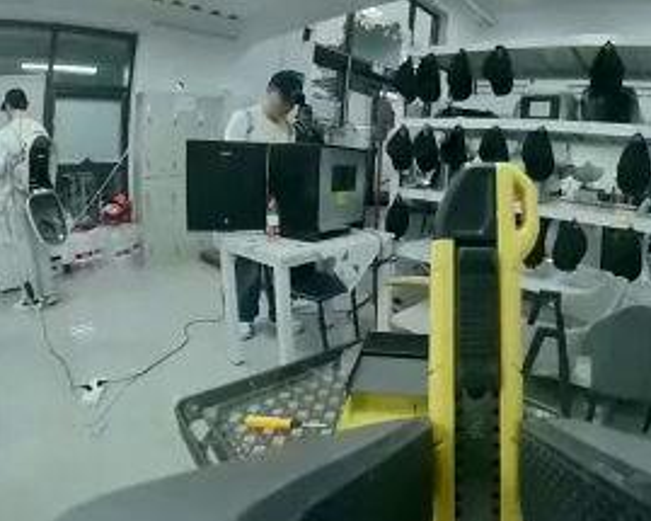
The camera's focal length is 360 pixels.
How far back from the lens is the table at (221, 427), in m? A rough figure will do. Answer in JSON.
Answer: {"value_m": 0.8}
